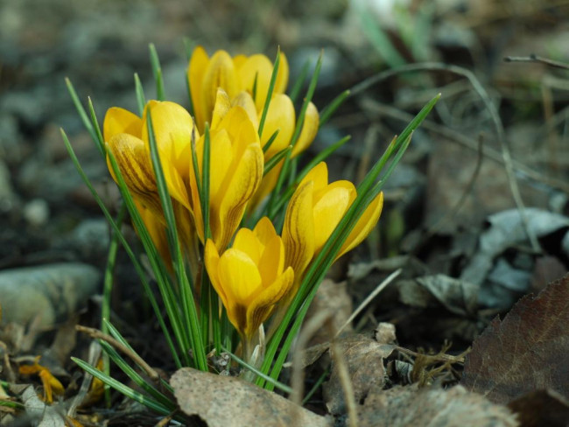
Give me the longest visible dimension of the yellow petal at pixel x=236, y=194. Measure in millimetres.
34 mm
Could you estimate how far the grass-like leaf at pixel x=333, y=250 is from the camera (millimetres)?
297 mm
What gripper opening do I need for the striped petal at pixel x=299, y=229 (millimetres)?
10 mm
